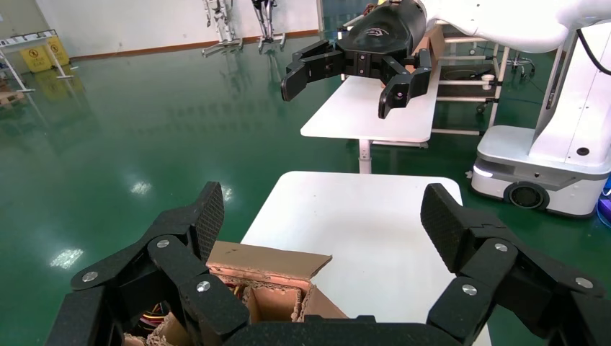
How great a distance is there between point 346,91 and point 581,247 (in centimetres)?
139.3

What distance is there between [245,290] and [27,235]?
97.87 inches

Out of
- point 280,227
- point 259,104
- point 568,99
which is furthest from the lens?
point 259,104

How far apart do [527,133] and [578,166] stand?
367mm

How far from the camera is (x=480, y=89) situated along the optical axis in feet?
6.66

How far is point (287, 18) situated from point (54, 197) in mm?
5163

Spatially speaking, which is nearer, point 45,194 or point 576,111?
point 576,111

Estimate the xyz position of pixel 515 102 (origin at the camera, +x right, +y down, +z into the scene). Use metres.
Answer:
(1.853, -0.652, 2.744)

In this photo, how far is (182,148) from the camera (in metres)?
2.90

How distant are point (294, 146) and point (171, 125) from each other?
1494 mm

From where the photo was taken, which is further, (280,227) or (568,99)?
(568,99)

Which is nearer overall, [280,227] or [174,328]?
[174,328]

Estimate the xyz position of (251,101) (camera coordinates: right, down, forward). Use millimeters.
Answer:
(-647, -894, 3726)

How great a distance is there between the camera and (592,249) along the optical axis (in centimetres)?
145.9

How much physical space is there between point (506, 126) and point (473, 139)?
0.52 metres

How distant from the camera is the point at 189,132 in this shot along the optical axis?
316.8 centimetres

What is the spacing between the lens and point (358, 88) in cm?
183.6

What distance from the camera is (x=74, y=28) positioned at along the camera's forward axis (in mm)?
6229

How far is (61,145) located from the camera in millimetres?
3203

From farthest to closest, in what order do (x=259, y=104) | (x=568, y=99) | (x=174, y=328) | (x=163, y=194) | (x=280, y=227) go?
(x=259, y=104)
(x=163, y=194)
(x=568, y=99)
(x=280, y=227)
(x=174, y=328)

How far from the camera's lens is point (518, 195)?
164.5cm

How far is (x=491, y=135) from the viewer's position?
1.79 meters

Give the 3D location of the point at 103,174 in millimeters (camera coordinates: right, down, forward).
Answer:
(-1734, -21, 2670)
